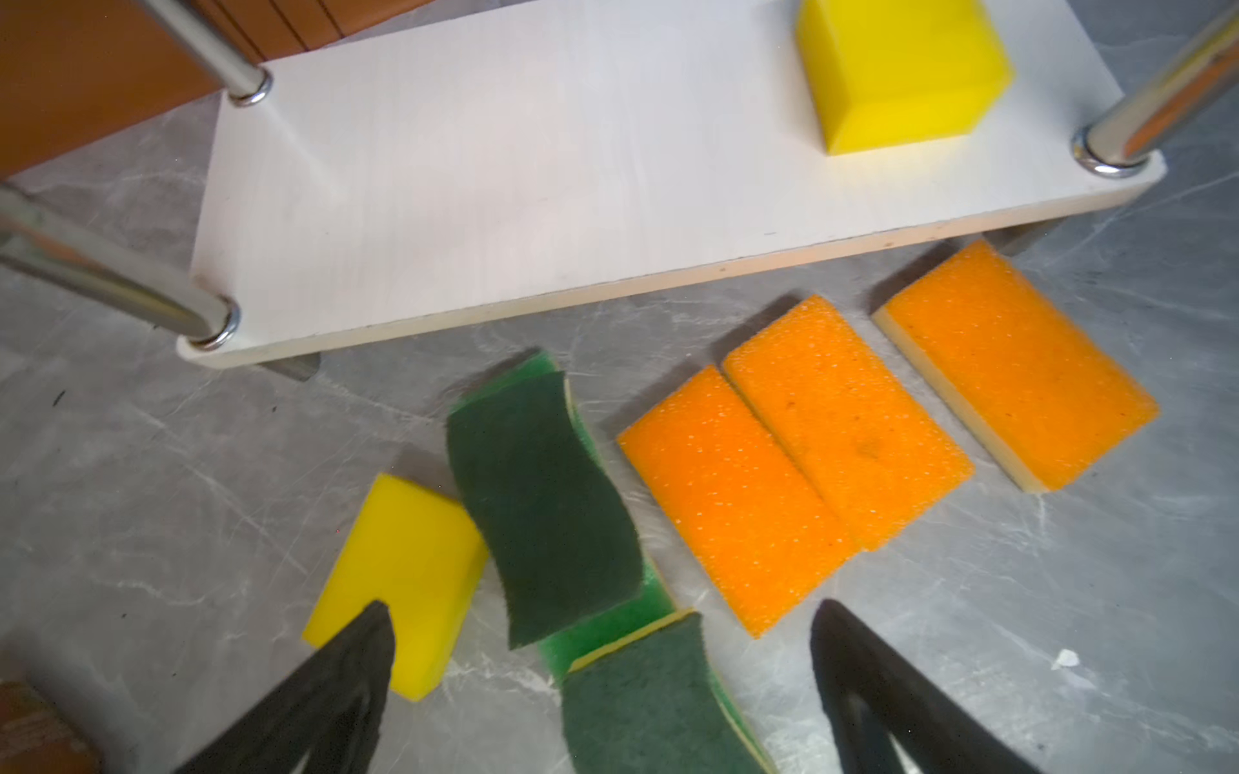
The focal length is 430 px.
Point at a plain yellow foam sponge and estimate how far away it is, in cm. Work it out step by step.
Location: (410, 560)
Edges: (339, 556), (464, 616)
Size in the image = √((464 − 339)² + (616 − 556)²) = 139 px
Physical size ≈ 7.4 cm
Distance from the camera = focal length × physical size / size in the image = 430 × 7.4 / 139 = 22.9 cm
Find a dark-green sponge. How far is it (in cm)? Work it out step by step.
Location: (539, 495)
Edges: (472, 519), (606, 475)
Size in the image = √((606 − 472)² + (519 − 475)²) = 141 px
Physical size ≈ 6.7 cm
Distance from the camera = focal length × physical size / size in the image = 430 × 6.7 / 141 = 20.4 cm
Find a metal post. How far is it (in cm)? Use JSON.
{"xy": [1112, 146], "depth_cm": 19.5}
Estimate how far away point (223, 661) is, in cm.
25.0
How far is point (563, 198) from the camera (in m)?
0.233
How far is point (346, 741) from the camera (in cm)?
7.7
